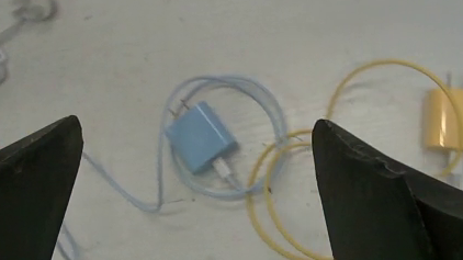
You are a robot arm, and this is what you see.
Input: Cutting the photo along a vertical line between the blue plug at (201, 137) and the yellow plug at (458, 121), which half, right or left, would the yellow plug at (458, 121) end up in?
Output: right
Input: Suppose the robot wants the yellow plug at (458, 121) to leave its view as fast as possible. Should it rotate the camera left or right?
Output: left
